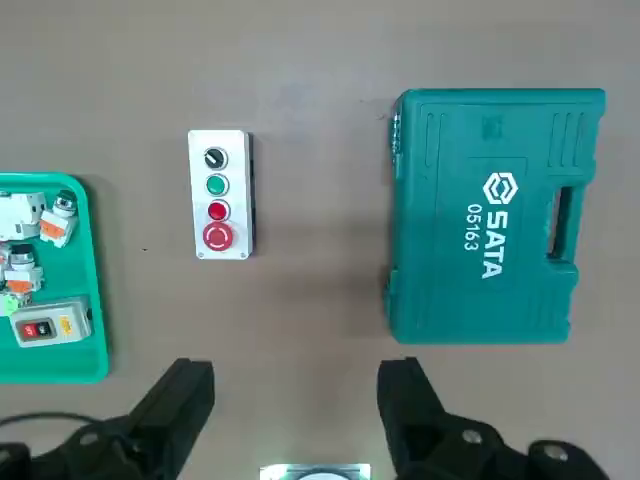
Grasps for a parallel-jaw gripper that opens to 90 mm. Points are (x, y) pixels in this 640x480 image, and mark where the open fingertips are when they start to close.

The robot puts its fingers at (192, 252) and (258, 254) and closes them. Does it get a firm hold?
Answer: No

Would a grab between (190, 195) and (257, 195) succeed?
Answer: Yes

